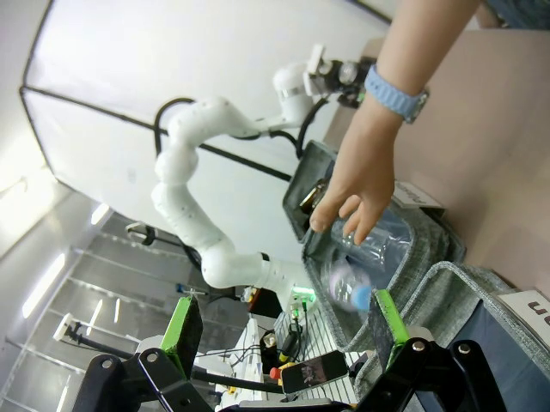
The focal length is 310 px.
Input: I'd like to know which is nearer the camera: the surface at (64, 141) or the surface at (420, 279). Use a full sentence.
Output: When the surface at (64, 141) and the surface at (420, 279) are compared by distance to the camera, the closer is the surface at (420, 279).
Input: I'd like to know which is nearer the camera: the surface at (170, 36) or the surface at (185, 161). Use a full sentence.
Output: When the surface at (170, 36) and the surface at (185, 161) are compared by distance to the camera, the closer is the surface at (185, 161).
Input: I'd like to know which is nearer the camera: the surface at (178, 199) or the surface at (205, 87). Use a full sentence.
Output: When the surface at (178, 199) and the surface at (205, 87) are compared by distance to the camera, the closer is the surface at (178, 199).
